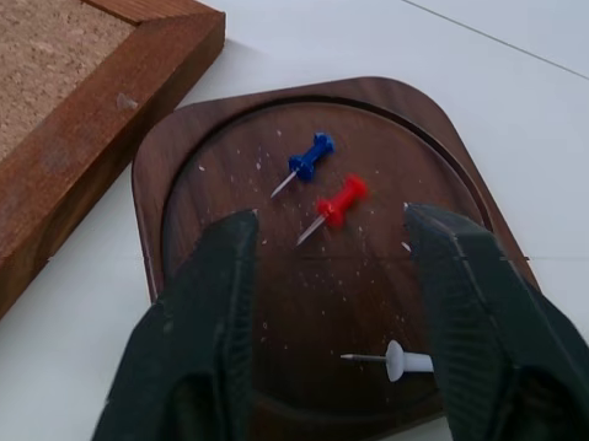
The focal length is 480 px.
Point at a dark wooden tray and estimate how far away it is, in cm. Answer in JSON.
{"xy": [338, 294], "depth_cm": 11.4}
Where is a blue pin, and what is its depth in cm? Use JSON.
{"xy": [300, 165], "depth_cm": 12.7}
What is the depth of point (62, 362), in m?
0.105
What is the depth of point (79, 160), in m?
0.117
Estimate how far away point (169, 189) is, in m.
0.118
